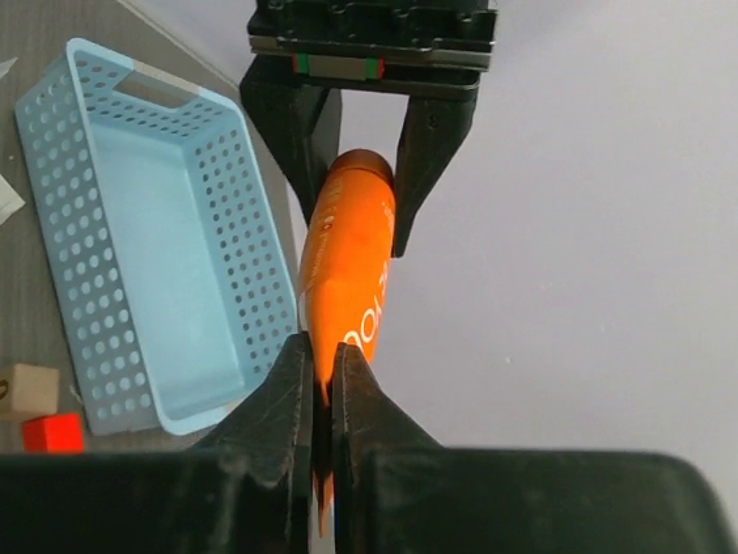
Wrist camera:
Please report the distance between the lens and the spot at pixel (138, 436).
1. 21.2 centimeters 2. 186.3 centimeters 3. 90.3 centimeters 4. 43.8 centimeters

4

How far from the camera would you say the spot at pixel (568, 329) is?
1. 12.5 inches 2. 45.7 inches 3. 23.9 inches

3

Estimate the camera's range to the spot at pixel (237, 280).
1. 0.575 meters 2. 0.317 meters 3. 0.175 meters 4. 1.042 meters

1

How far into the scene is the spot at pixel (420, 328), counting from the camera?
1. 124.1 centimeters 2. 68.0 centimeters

2

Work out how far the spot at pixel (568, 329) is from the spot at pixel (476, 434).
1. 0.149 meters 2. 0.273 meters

1

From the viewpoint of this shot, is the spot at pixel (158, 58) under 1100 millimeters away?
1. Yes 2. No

1

